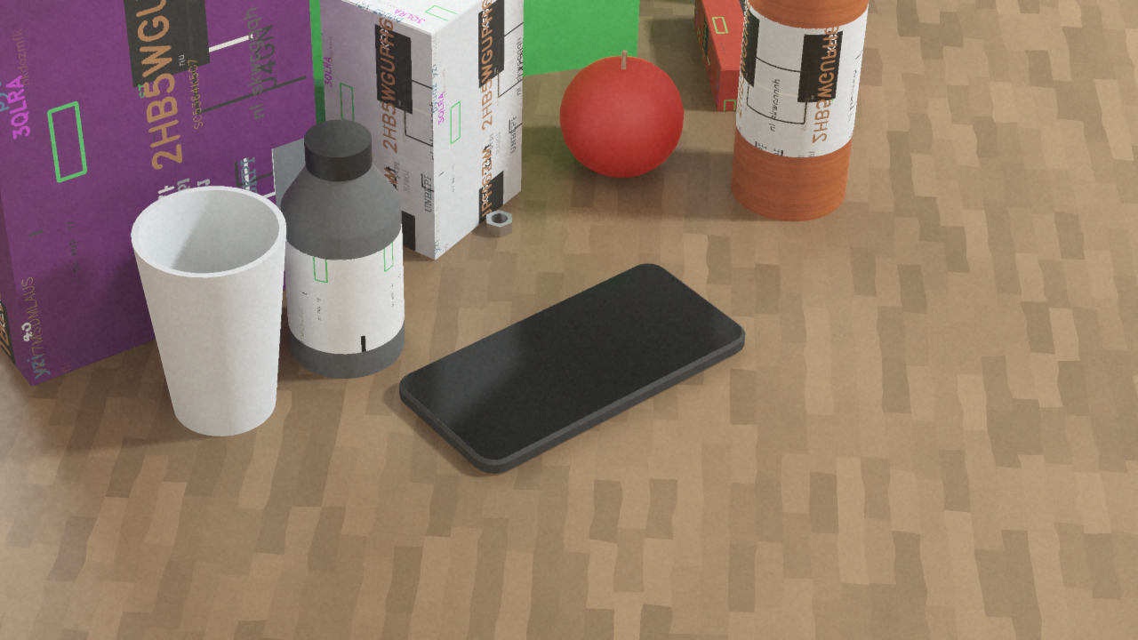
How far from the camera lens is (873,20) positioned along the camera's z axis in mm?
1343

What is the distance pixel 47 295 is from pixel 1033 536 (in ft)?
1.485

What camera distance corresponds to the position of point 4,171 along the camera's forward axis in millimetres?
996

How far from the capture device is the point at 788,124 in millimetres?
1149

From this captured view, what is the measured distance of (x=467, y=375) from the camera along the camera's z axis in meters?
1.071

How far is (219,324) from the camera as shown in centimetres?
99.8

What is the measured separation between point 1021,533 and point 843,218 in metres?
0.238

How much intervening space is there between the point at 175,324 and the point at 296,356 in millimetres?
97

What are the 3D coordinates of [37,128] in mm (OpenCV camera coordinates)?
(-228, -82, 994)

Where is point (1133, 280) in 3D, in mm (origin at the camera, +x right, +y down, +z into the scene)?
(282, -20, 1153)

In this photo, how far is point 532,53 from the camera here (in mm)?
1279

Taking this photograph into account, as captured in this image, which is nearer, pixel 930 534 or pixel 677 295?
pixel 930 534

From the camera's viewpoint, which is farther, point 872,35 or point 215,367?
point 872,35

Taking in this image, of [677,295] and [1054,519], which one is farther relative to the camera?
[677,295]

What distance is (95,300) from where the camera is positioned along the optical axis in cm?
106.4

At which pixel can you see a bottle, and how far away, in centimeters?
(343, 257), 103.6 centimeters

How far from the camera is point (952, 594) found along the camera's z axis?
0.979m

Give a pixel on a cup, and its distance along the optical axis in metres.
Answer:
(218, 309), 0.991 metres

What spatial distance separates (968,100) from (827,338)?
23.3cm
